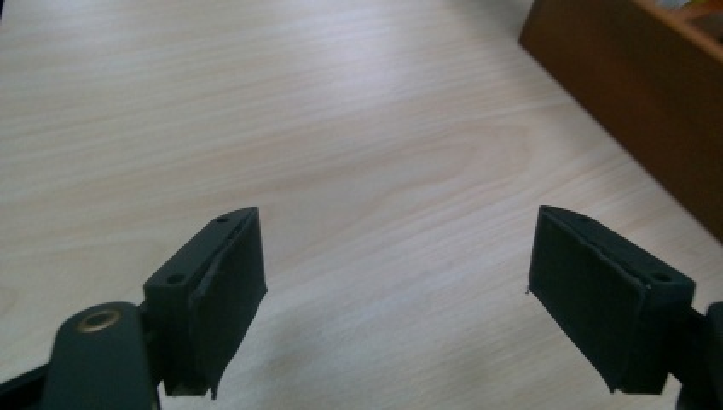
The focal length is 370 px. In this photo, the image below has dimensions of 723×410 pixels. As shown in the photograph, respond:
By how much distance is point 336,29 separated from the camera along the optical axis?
0.721 feet

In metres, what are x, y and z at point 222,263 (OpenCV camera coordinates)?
(-0.028, 0.012, 0.074)

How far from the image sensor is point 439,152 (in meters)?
0.17

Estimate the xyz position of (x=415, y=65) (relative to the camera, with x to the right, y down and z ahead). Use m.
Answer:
(0.029, -0.077, 0.204)

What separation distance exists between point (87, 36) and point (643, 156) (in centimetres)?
29.5

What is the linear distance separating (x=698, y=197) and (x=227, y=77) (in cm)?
22.1

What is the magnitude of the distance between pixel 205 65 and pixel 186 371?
0.18 m

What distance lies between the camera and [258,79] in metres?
0.19

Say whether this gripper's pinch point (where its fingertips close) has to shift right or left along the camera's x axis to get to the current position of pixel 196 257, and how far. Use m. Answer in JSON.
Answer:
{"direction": "left", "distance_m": 0.042}

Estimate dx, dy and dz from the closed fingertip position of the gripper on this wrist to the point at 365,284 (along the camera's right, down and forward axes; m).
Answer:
(-0.008, 0.022, 0.023)

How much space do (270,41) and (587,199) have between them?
0.600 feet

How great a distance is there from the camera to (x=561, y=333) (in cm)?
12.8

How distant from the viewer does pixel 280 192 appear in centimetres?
15.8

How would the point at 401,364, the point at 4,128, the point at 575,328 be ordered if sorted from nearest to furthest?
the point at 575,328 < the point at 401,364 < the point at 4,128

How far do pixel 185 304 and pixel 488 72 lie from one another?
0.634ft

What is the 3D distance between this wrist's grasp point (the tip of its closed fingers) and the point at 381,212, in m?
0.04

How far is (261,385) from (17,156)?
0.15 metres

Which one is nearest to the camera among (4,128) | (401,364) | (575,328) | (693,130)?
(575,328)

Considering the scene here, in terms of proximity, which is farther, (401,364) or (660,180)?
(660,180)

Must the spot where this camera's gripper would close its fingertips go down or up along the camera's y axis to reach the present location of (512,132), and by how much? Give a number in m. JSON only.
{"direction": "up", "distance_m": 0.043}

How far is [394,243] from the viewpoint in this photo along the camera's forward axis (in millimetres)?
146

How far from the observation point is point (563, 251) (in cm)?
8.3

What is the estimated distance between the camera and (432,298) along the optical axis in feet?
0.44

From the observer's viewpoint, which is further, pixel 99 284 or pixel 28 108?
pixel 28 108

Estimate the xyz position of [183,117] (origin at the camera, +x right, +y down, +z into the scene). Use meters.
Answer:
(-0.086, -0.043, 0.178)

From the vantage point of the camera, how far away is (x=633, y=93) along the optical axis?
0.16 metres
